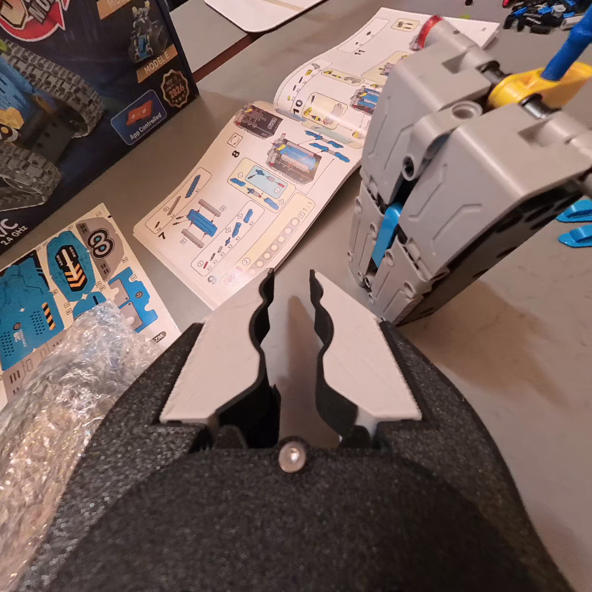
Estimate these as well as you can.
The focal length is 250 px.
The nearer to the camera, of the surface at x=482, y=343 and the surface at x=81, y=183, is the surface at x=482, y=343.
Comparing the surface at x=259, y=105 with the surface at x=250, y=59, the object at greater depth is the surface at x=250, y=59.
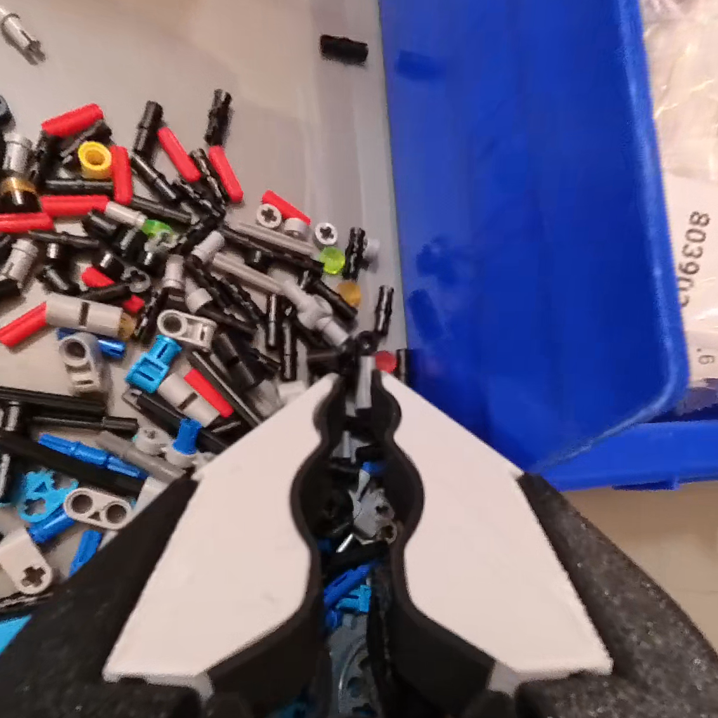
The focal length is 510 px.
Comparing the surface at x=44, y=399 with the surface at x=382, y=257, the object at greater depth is the surface at x=382, y=257.
